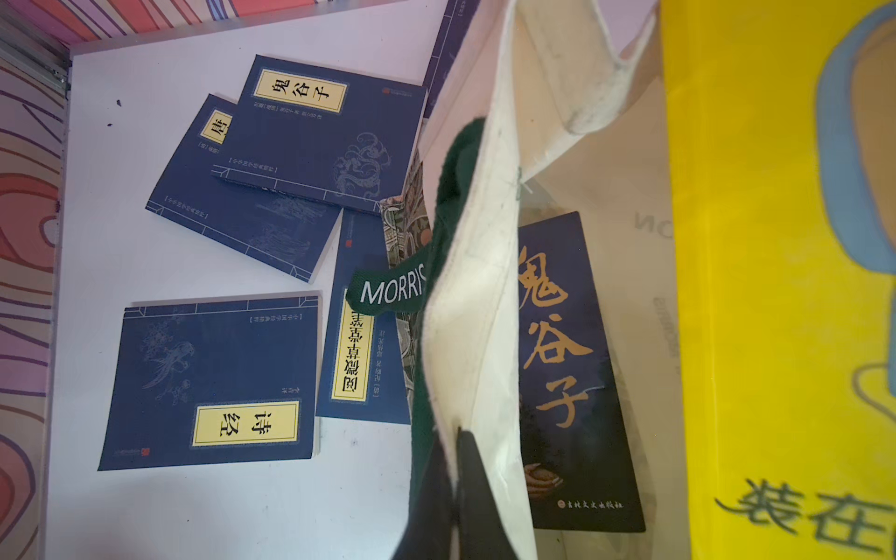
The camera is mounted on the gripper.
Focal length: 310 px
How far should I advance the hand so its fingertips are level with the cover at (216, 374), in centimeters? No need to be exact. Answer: Roughly 16 cm
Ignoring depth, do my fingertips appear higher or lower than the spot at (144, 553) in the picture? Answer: Higher
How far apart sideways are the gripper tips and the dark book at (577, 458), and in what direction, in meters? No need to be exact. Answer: 0.09 m right
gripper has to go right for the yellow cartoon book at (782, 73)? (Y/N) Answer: Y
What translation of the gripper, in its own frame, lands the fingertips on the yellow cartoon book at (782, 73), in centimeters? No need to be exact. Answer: 8 cm right, 9 cm up, 2 cm forward
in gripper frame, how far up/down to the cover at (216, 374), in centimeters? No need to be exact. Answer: 12 cm down
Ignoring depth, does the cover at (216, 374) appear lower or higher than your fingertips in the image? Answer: Higher
